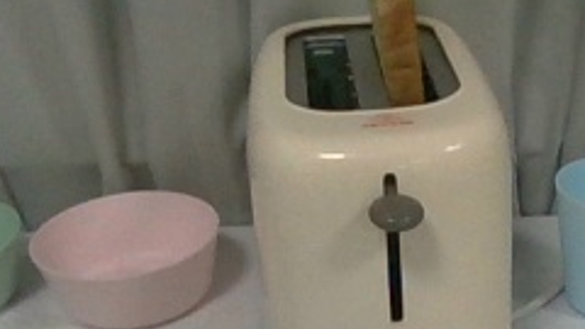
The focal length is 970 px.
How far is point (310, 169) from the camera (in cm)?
44.2
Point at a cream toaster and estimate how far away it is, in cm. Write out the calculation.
Location: (381, 201)
Edge pixels: (254, 223), (509, 208)
Apparent span = sqrt((509 - 254)**2 + (223 - 208)**2) = 255 px
Physical span ~ 12.4 cm
Distance = focal length * physical span / apparent span = 970 * 12.4 / 255 = 47.2 cm
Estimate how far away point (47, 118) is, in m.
0.65
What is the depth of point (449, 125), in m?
0.45
